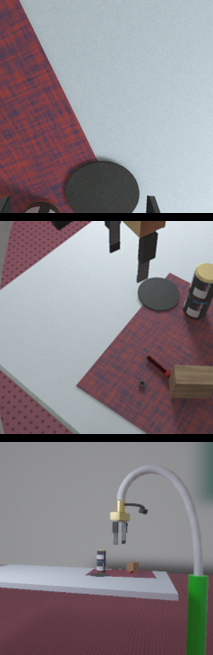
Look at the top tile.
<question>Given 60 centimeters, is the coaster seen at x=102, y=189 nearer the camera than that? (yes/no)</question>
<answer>yes</answer>
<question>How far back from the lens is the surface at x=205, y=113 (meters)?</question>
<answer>~0.337 meters</answer>
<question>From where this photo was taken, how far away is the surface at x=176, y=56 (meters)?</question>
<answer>~0.314 meters</answer>
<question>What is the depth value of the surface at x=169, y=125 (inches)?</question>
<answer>~13.5 inches</answer>
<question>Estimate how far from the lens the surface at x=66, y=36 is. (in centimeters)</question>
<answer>~30.6 centimeters</answer>
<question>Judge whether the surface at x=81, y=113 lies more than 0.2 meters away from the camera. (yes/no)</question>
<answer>yes</answer>
